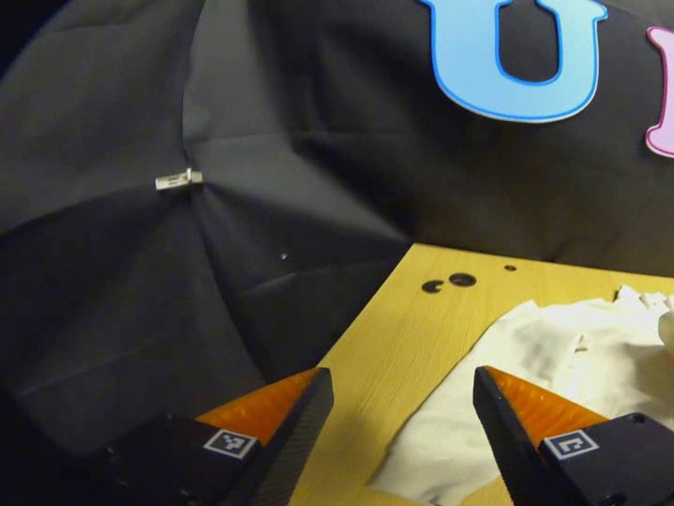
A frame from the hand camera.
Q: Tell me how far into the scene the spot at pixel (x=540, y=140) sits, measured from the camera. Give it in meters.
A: 0.388
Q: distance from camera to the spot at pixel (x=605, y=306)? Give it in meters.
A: 0.361
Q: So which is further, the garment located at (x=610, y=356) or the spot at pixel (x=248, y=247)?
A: spot at pixel (x=248, y=247)
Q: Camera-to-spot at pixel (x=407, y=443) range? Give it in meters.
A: 0.246
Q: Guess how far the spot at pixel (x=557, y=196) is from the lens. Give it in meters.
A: 0.441
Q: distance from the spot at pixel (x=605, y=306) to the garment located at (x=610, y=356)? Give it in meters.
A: 0.146
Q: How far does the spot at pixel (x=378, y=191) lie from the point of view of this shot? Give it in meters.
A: 0.615
